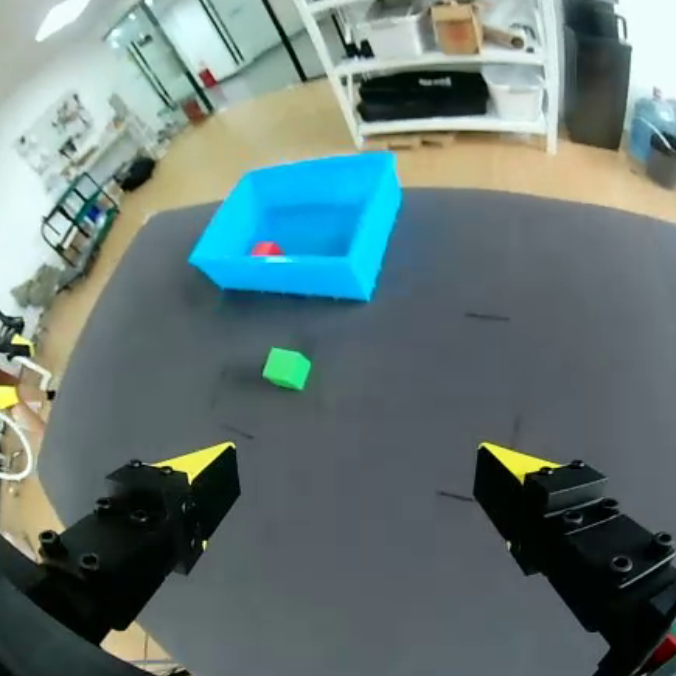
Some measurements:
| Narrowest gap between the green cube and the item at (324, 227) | 2.6 inches |
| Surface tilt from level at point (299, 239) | 2° |
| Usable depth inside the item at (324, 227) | 2.7 inches |
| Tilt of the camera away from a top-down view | 33° |
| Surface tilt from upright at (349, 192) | 11° |
